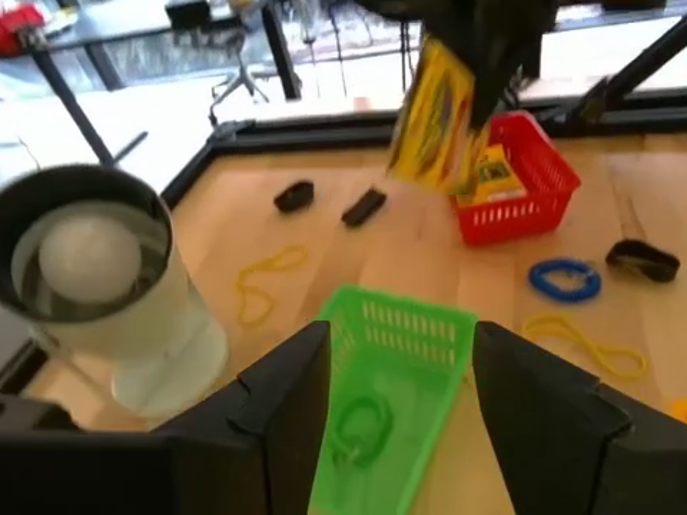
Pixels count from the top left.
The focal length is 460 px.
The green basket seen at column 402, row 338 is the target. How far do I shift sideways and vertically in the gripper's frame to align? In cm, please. To line the gripper up with the green basket seen at column 402, row 338 in its own frame, it should move 2.4 cm right and 12.1 cm down.
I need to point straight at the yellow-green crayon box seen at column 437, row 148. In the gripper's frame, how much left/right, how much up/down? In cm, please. It's 3.5 cm right and 2.6 cm up in the gripper's frame.
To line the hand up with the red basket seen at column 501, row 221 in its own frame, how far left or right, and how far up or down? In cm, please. In gripper coordinates, pointing the fingers straight at the red basket seen at column 501, row 221 calls for a shift of 12.0 cm right and 5.4 cm down.
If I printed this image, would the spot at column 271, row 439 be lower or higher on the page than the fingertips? In the image, the spot at column 271, row 439 appears lower than the fingertips.
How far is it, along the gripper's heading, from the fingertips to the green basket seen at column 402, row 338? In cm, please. 21.7 cm.
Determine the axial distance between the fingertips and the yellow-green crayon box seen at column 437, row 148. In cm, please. Roughly 18.0 cm.
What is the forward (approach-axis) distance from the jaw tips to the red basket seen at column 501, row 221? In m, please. 0.315 m ahead.
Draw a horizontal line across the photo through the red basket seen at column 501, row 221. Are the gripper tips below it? Yes.
